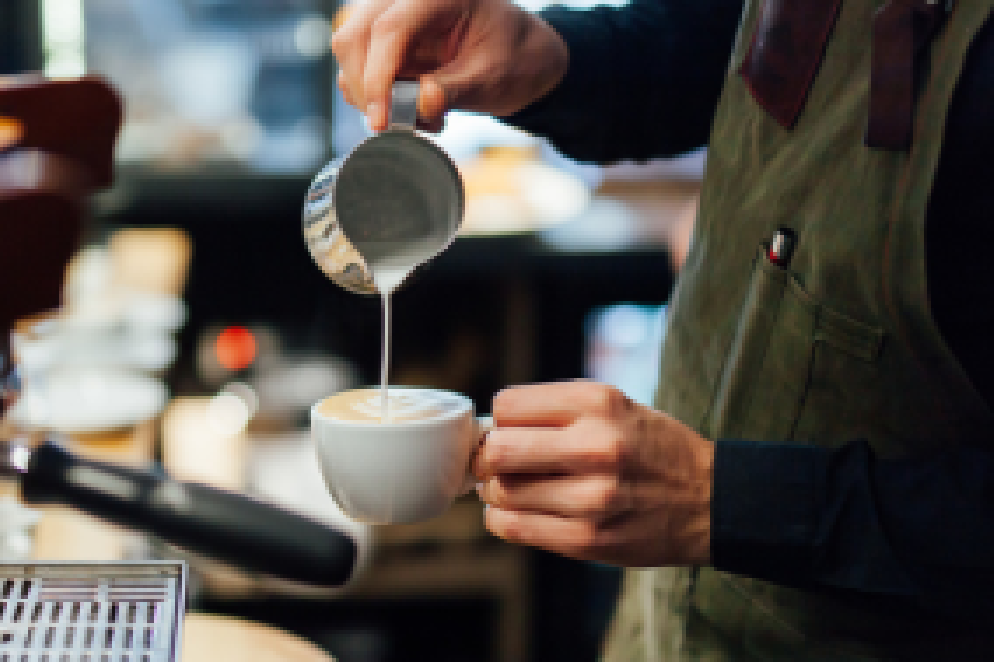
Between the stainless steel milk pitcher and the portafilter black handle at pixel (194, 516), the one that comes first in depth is the portafilter black handle.
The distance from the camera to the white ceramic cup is 703 mm.
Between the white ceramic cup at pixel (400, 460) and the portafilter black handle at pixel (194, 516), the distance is 149 mm.
